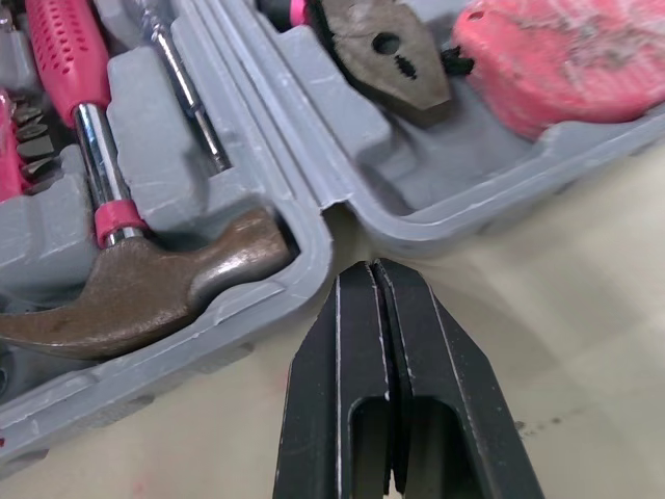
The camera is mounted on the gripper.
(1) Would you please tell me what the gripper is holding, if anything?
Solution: The gripper is not holding anything.
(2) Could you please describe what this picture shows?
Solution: An open grey plastic tool case holding a pink-handled claw hammer, pliers and other tools lies on a pale surface, with a black gripper in front of it.
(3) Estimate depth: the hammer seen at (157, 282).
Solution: 9.1 cm.
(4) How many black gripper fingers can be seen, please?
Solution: Two fingers
